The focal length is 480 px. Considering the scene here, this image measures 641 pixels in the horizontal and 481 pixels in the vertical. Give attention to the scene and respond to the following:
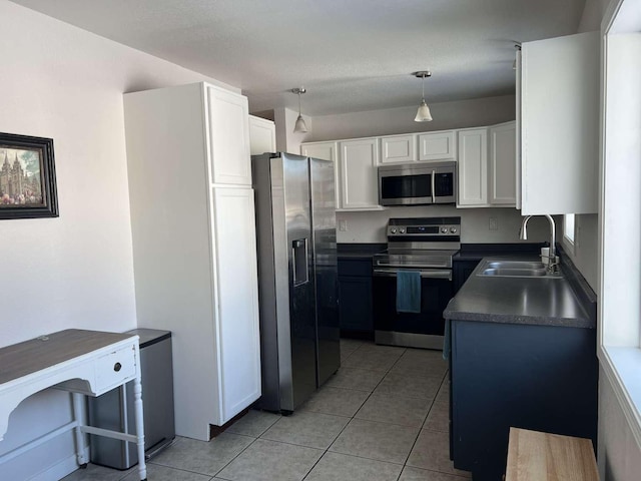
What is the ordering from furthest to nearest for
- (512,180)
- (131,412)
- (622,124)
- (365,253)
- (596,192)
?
1. (365,253)
2. (512,180)
3. (131,412)
4. (596,192)
5. (622,124)

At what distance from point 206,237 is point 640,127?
2.12 meters

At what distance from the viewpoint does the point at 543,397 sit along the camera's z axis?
2.12m

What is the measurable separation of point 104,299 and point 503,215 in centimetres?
371

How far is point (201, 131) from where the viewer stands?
8.83ft

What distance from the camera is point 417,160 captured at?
15.4 ft

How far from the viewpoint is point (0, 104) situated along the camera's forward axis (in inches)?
87.3

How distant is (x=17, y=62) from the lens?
2.29m

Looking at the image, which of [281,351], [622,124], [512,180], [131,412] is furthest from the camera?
[512,180]

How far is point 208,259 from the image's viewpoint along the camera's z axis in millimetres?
2762

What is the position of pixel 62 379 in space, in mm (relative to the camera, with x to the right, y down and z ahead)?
(-1064, 572, 1965)

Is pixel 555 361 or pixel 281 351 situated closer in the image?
pixel 555 361

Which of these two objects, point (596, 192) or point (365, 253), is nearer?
point (596, 192)

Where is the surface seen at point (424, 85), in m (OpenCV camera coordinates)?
(0.90, -1.35, 4.14)

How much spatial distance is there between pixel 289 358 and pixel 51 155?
1850 mm

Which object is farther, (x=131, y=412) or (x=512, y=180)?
(x=512, y=180)

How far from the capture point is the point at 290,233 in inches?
124

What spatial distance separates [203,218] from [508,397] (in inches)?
72.3

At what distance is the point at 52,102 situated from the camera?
2465 millimetres

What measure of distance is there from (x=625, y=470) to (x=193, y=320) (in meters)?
2.19

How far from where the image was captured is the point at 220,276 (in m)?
2.79

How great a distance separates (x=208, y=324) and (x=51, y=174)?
3.78ft

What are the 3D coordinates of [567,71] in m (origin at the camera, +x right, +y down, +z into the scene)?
(1.07, -0.73, 2.06)
